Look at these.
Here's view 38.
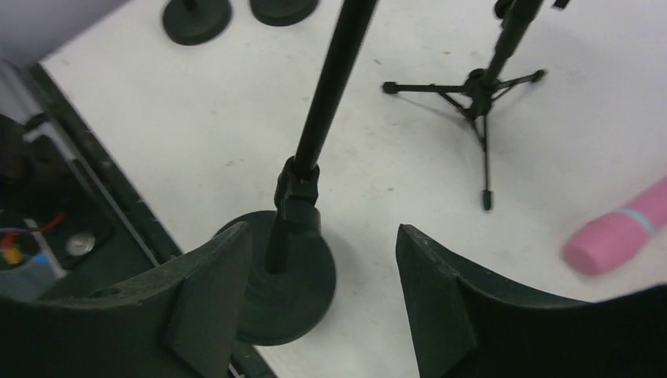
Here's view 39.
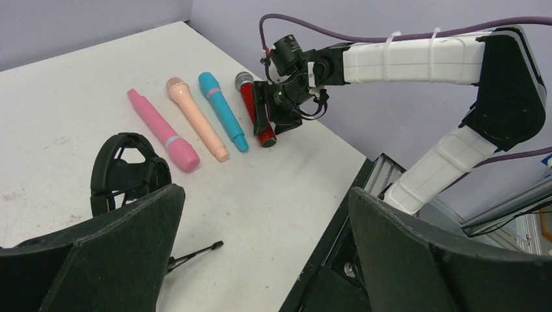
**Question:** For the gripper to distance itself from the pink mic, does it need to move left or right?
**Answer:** right

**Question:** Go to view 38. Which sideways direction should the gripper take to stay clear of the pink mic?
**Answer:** left

